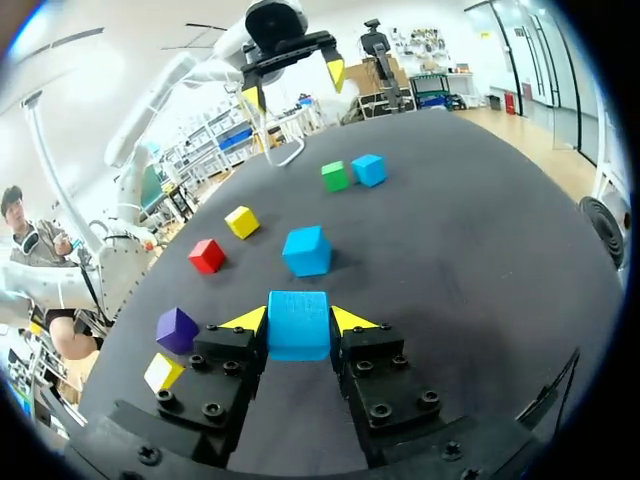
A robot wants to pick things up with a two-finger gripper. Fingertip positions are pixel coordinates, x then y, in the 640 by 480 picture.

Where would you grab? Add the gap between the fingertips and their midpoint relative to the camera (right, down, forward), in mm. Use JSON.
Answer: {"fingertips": [[282, 266], [340, 256]], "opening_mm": 55, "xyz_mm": [4, 26, 183]}

